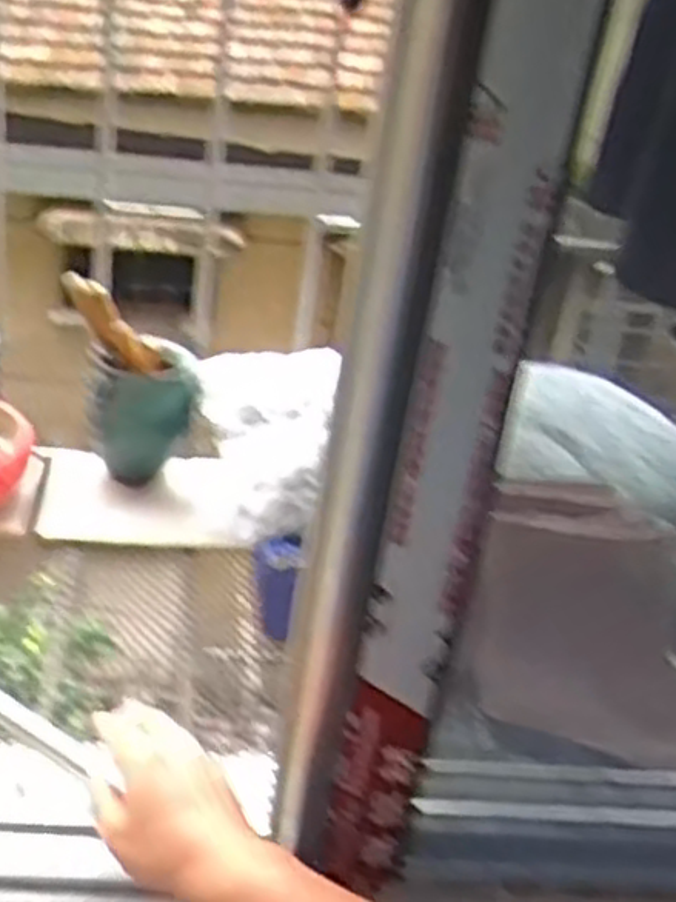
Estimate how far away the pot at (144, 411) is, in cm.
109.6
